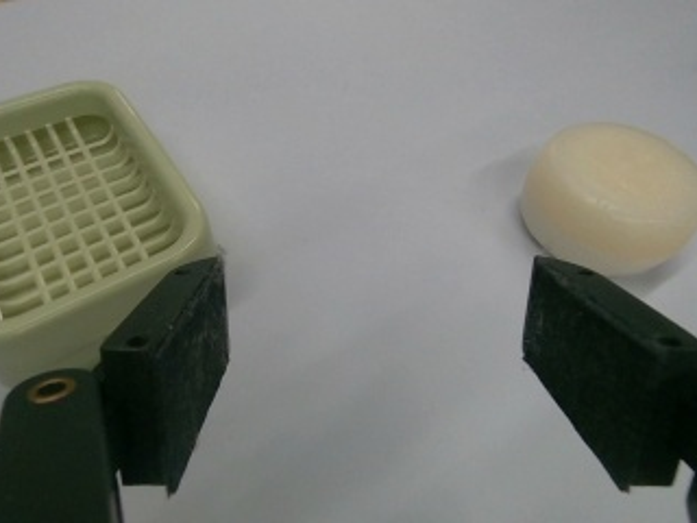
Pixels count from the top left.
For this image, determine the depth of the surface at column 613, row 242.
[1] 183 millimeters [2] 609 millimeters [3] 334 millimeters
1
Give an estimate of the distance between the surface at column 364, row 297 and the surface at column 676, row 192.
[1] 89 millimeters [2] 126 millimeters
2
Is distance camera to the surface at column 25, row 153 smaller than 83 millimeters?
[1] No [2] Yes
1
Find the distance between the surface at column 94, row 164 and the surface at column 613, row 242.
[1] 212 millimeters [2] 101 millimeters
1
please estimate depth for the surface at column 393, row 240
[1] 205 millimeters [2] 58 millimeters [3] 30 millimeters [4] 108 millimeters
1
In terms of depth, which comes first from the camera: the surface at column 336, row 22 or the surface at column 94, row 164?
[1] the surface at column 94, row 164 [2] the surface at column 336, row 22
1
Between the surface at column 25, row 153 and the surface at column 393, row 240, how far is it?
[1] 166 millimeters [2] 288 millimeters
1
Need depth of the surface at column 676, row 192 from the camera.
[1] 66 millimeters [2] 111 millimeters [3] 313 millimeters [4] 187 millimeters
4
